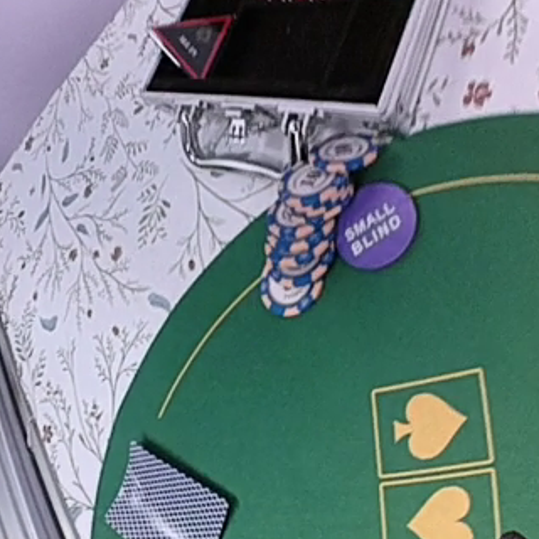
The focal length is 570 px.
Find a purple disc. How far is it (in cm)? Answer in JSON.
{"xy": [378, 224], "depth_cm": 28.7}
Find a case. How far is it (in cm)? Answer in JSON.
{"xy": [300, 68], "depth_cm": 34.9}
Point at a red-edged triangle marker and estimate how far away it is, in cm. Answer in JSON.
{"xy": [191, 42], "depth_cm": 39.5}
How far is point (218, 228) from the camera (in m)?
0.365
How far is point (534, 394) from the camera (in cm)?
22.0
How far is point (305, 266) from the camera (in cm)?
30.0
